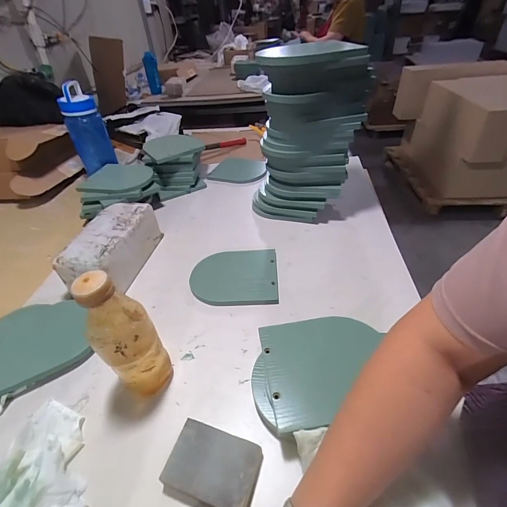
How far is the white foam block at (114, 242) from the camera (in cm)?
61.9
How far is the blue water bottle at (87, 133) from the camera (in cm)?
90.9
